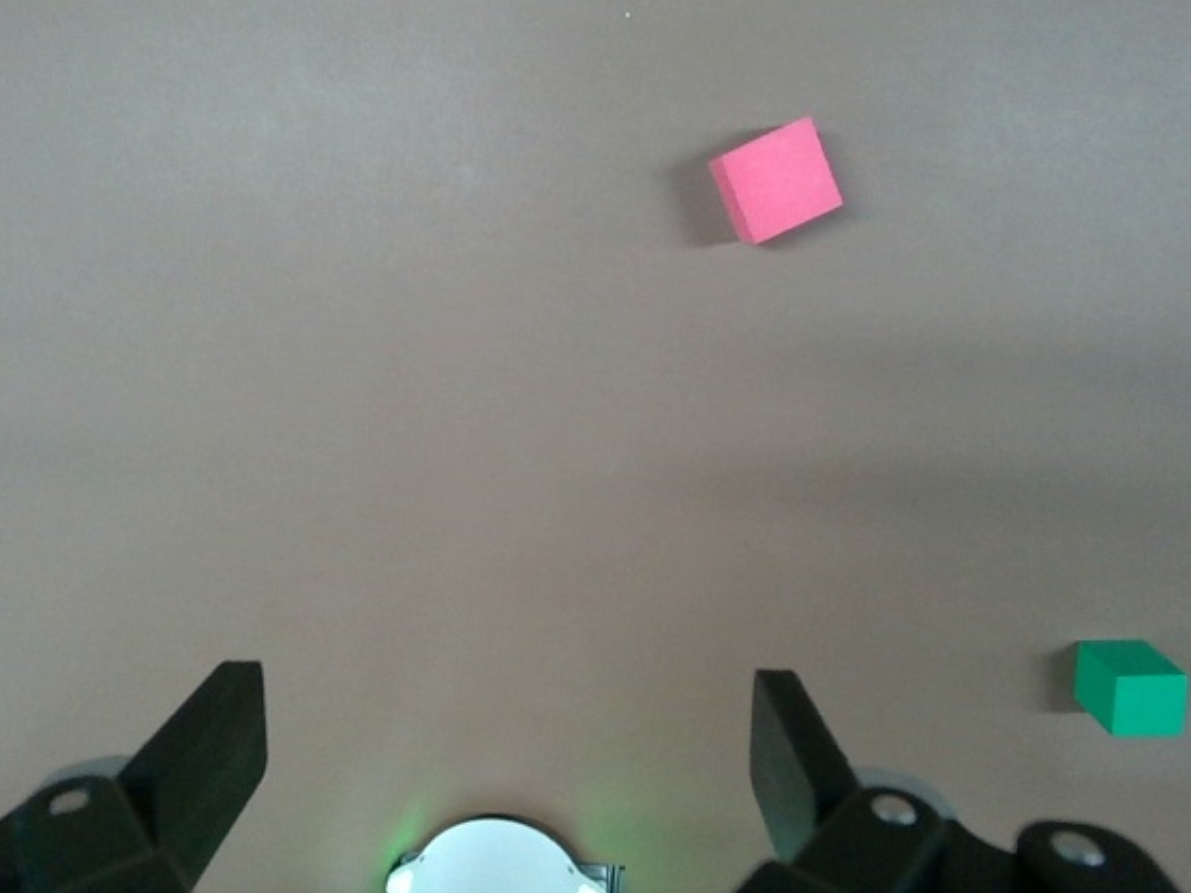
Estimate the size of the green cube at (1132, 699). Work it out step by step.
True size ≈ 7.0 cm
Opposite edges: (1132, 641), (1132, 735)
Apparent size = 735 - 641 = 94 px
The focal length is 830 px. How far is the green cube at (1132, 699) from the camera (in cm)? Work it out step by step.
Distance = focal length · true size / apparent size = 830 · 7.0 / 94 = 61.8 cm
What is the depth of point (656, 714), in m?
0.67
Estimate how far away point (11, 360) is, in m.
0.63
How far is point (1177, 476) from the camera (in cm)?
60.3
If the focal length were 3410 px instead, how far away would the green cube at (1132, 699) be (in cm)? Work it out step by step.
Distance = focal length · true size / apparent size = 3410 · 7.0 / 94 = 253.9 cm
